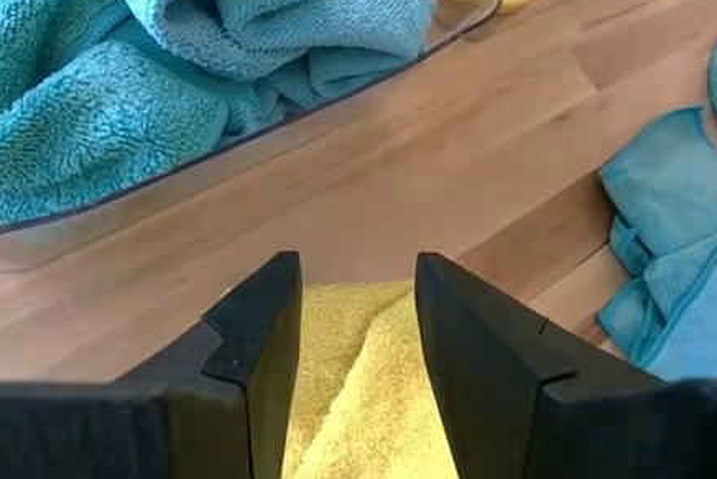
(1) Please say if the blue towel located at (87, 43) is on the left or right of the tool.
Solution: Left
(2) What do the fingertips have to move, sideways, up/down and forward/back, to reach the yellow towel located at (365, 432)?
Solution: 11 mm right; 122 mm down; 83 mm forward
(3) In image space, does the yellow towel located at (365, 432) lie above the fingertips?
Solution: No
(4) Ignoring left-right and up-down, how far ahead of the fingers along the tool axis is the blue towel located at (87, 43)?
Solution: 113 mm
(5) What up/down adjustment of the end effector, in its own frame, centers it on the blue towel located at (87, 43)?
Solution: 38 mm up
